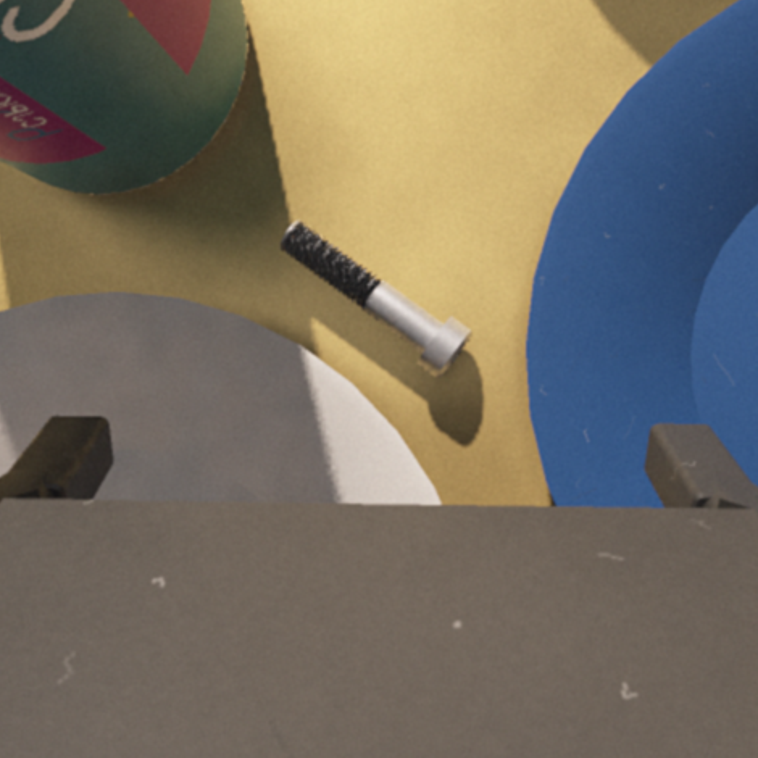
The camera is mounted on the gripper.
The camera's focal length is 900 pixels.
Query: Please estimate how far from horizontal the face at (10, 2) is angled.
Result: ~90 deg
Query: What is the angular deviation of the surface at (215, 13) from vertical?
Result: ~0 deg
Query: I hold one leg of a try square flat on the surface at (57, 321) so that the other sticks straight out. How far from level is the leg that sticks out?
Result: ~67 deg
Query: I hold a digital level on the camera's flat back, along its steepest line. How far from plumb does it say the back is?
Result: ~84 deg
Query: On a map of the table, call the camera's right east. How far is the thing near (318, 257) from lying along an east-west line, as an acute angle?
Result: ~37 deg
